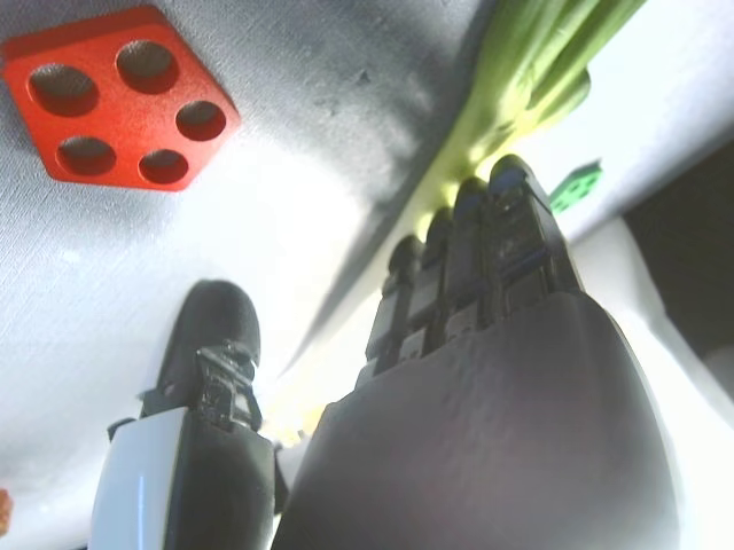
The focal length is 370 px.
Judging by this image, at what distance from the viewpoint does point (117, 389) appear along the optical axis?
221 millimetres

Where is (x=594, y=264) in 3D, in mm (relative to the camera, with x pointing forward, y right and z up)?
(512, 284, 30)

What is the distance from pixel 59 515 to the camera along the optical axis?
0.369 metres

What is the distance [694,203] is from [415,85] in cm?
51.2

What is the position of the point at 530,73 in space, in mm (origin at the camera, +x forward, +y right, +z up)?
(138, 53, 79)

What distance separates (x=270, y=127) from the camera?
0.405 feet

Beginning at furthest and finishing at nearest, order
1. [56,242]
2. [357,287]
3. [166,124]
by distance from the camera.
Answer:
1. [357,287]
2. [56,242]
3. [166,124]

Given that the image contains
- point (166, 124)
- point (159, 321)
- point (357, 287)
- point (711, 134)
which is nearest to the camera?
point (166, 124)

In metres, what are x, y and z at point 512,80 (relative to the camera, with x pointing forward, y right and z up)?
(0.137, 0.045, 0.076)

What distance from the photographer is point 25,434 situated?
21.2cm

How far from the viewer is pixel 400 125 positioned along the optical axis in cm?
15.2

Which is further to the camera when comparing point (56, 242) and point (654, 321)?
point (654, 321)

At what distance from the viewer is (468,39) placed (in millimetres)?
133

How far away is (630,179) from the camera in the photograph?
375mm

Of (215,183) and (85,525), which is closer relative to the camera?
(215,183)

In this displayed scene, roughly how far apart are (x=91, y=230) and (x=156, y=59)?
0.215 ft

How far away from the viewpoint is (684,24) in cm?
18.9

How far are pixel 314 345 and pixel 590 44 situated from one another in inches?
10.47

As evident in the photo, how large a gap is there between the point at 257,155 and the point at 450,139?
8.3cm

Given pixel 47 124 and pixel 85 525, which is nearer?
pixel 47 124

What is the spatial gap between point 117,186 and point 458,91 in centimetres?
12.6

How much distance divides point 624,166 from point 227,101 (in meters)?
0.353

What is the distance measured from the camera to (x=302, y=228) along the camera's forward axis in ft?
0.583
